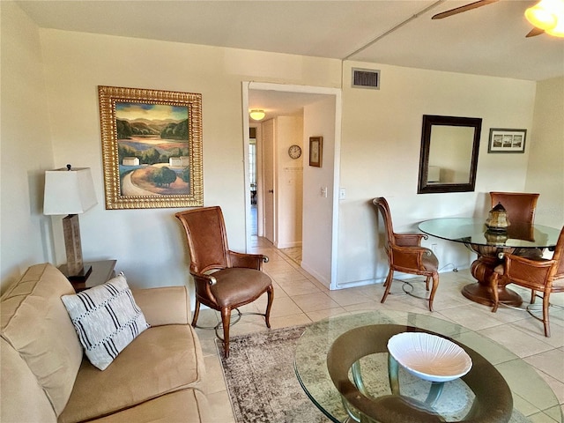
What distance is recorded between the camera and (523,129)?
14.6 feet

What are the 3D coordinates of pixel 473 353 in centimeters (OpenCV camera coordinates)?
(101, 75, 177)

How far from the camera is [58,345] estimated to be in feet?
4.71

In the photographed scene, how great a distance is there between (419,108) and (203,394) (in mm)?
3606

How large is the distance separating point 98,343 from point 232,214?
1.78m

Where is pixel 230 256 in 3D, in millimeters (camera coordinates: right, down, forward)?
(-468, 404, 3055)

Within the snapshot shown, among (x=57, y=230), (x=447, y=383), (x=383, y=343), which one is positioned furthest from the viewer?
(x=57, y=230)

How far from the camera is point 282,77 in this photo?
10.7 ft

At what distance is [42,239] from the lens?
95.3 inches

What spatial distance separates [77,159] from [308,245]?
107 inches

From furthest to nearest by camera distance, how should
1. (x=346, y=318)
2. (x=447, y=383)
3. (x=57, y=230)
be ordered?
(x=57, y=230), (x=346, y=318), (x=447, y=383)

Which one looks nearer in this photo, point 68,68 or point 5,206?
point 5,206

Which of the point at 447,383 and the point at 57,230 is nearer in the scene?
the point at 447,383

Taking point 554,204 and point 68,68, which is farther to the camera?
point 554,204

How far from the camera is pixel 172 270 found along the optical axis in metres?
3.13

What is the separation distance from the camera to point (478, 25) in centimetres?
251

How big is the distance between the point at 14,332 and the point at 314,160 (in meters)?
3.33

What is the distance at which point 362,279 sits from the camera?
3.96 metres

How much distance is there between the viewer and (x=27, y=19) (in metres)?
2.31

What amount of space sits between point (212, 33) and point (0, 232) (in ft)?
6.53

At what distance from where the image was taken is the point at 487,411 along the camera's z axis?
1.38 meters

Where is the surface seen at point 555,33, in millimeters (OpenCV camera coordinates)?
(1491, -972, 1833)

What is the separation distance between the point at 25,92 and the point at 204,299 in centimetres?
187
